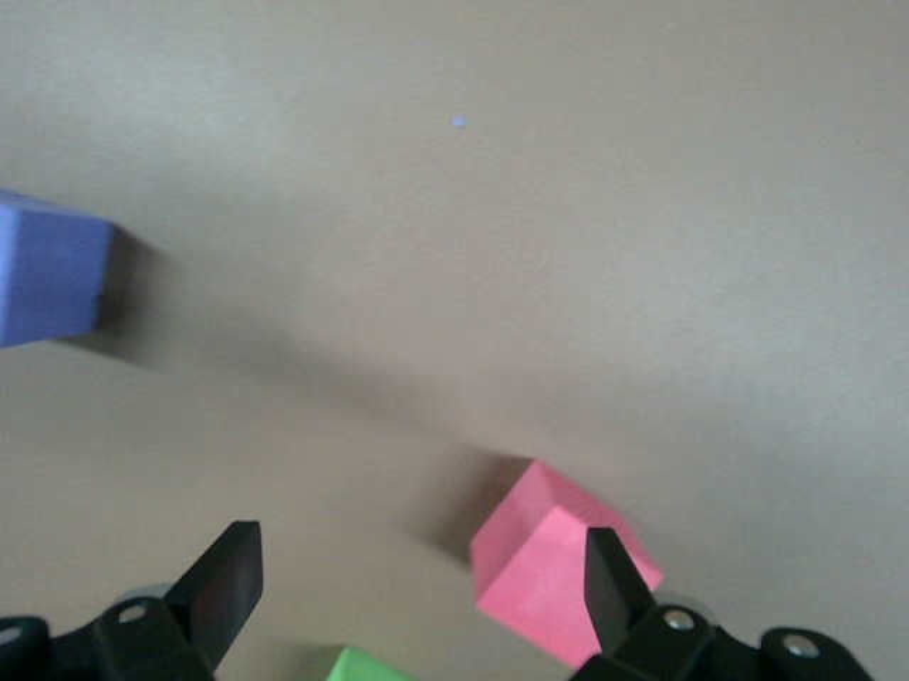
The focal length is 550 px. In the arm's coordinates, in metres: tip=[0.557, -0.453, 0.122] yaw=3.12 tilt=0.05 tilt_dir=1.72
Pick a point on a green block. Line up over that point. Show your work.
Green block: pixel (358, 660)
Going straight down, the gripper lands at: (437, 432)
Error right in the image ≈ -0.047 m
Error up in the image ≈ -0.130 m
Image right, in the arm's axes = (cos(yaw), sin(yaw)) = (cos(3.12), sin(3.12)) = (-1.000, 0.022)
Image up, in the arm's axes = (-sin(yaw), cos(yaw)) = (-0.022, -1.000)
Move = error right × image right + error up × image up = -0.047 × (-1.000, 0.022) + (-0.130) × (-0.022, -1.000) = (0.050, 0.129) m
New position = tip + move = (0.557, -0.453) + (0.050, 0.129) = (0.607, -0.324) m
Length of the move = √(0.050² + 0.129²) = 0.138 m
Lined up already (within 0.02 m)? 0.138 ≥ 0.02, so no
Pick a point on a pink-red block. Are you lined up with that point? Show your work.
Pink-red block: pixel (529, 546)
Going straight down, the gripper lands at: (437, 432)
Error right in the image ≈ 0.041 m
Error up in the image ≈ -0.035 m
Image right, in the arm's axes = (cos(yaw), sin(yaw)) = (cos(3.12), sin(3.12)) = (-1.000, 0.022)
Image up, in the arm's axes = (-sin(yaw), cos(yaw)) = (-0.022, -1.000)
Move = error right × image right + error up × image up = 0.041 × (-1.000, 0.022) + (-0.035) × (-0.022, -1.000) = (-0.040, 0.036) m
New position = tip + move = (0.557, -0.453) + (-0.040, 0.036) = (0.517, -0.417) m
Length of the move = √((-0.040)² + 0.036²) = 0.054 m
Lined up (within 0.02 m)? 0.054 ≥ 0.02, so no
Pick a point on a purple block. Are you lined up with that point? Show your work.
Purple block: pixel (54, 247)
Going straight down, the gripper lands at: (437, 432)
Error right in the image ≈ -0.165 m
Error up in the image ≈ 0.098 m
Image right, in the arm's axes = (cos(yaw), sin(yaw)) = (cos(3.12), sin(3.12)) = (-1.000, 0.022)
Image up, in the arm's axes = (-sin(yaw), cos(yaw)) = (-0.022, -1.000)
Move = error right × image right + error up × image up = -0.165 × (-1.000, 0.022) + 0.098 × (-0.022, -1.000) = (0.163, -0.102) m
New position = tip + move = (0.557, -0.453) + (0.163, -0.102) = (0.720, -0.555) m
Length of the move = √(0.163² + (-0.102)²) = 0.192 m
Lined up (within 0.02 m)? 0.192 ≥ 0.02, so no
